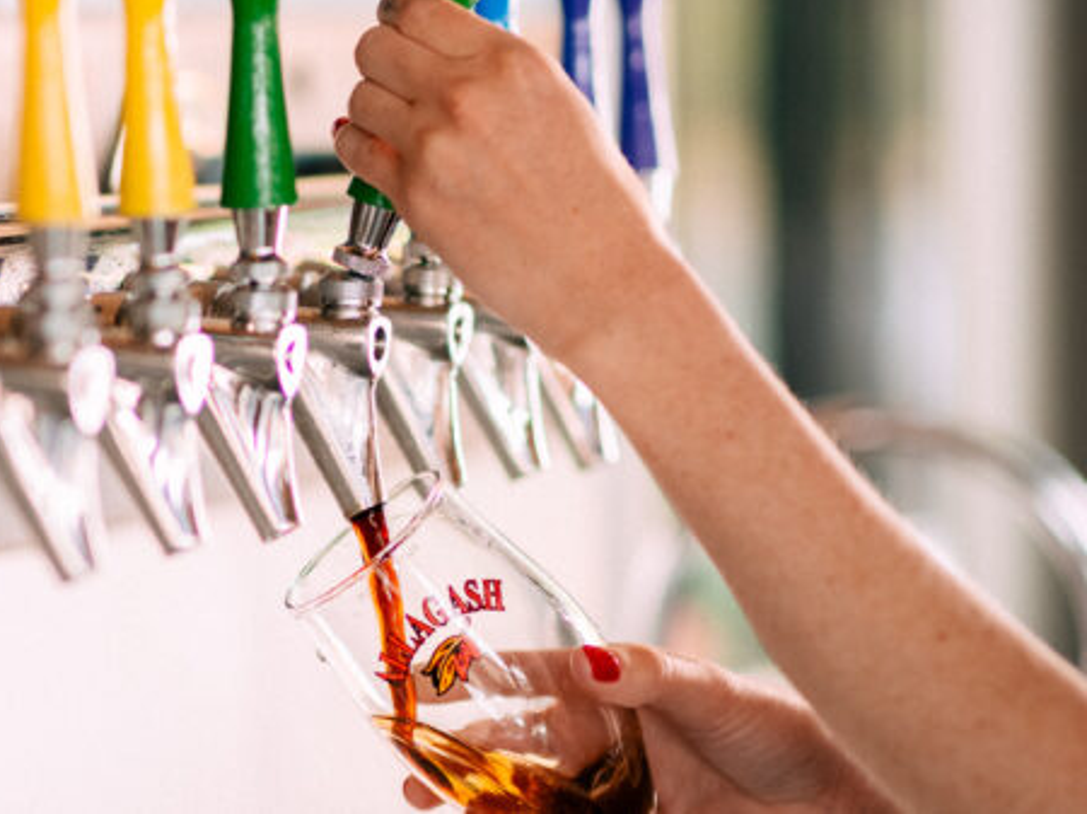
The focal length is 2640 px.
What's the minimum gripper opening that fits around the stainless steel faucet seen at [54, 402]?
1.3in
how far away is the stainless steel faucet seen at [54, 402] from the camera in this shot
31.3in
